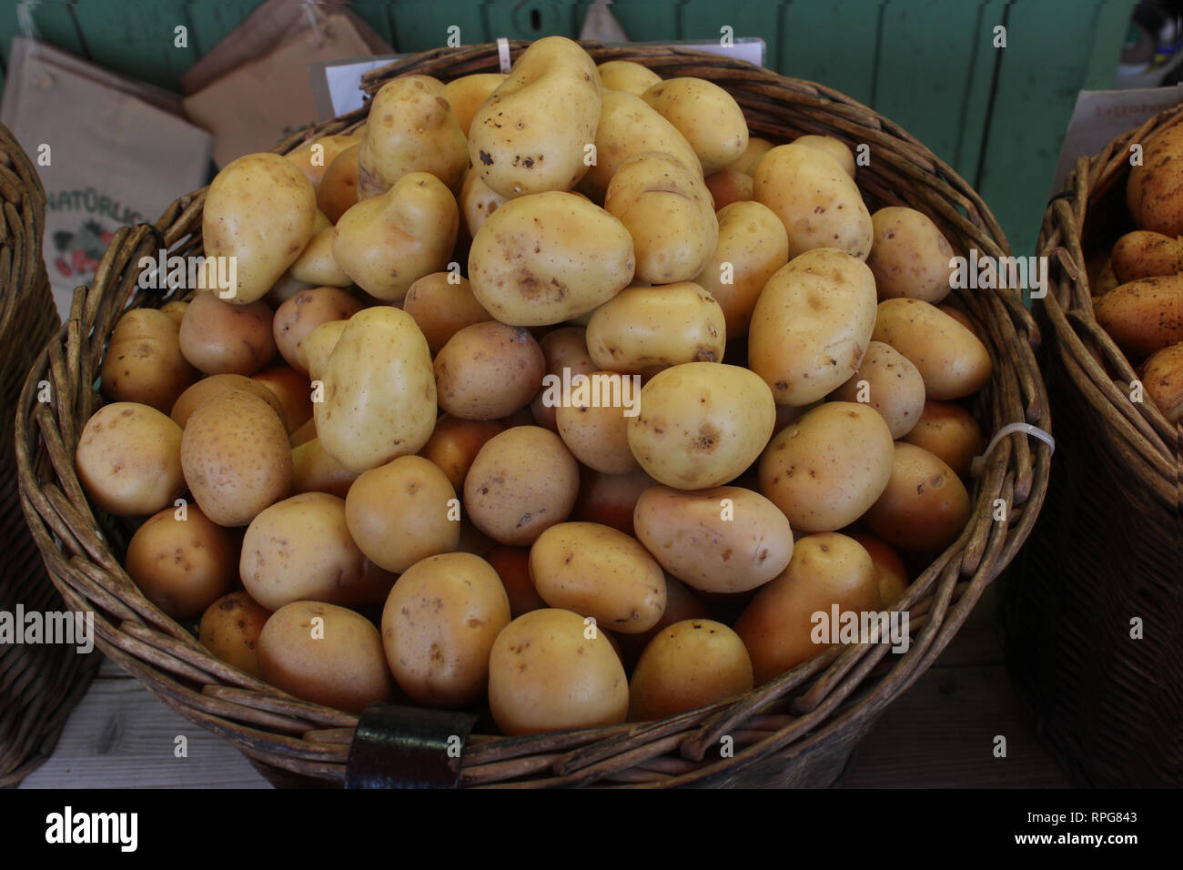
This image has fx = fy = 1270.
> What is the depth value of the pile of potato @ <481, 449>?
I'd say 24.3 inches.
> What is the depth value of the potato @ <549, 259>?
I'd say 22.3 inches.
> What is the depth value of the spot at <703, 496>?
I'd say 22.3 inches.
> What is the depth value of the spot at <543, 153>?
I'd say 23.4 inches.
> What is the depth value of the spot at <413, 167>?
I'd say 26.0 inches.
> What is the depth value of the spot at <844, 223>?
I'd say 25.7 inches.
